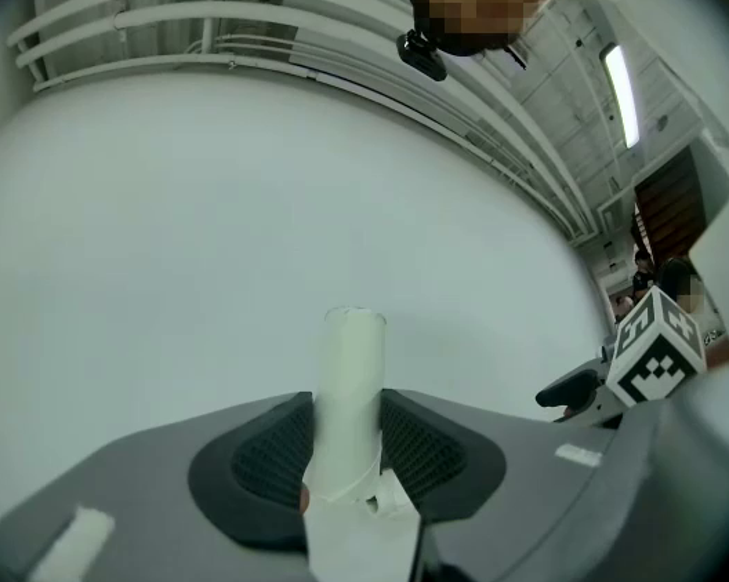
The vector from the tube at (350, 393) to the surface at (254, 328) has a length of 28 centimetres.
The tube at (350, 393) appears at a camera distance of 11 centimetres.
The distance from the surface at (521, 167) to the surface at (332, 137) is 175 centimetres.
The image puts the surface at (465, 302) at a depth of 60 centimetres.
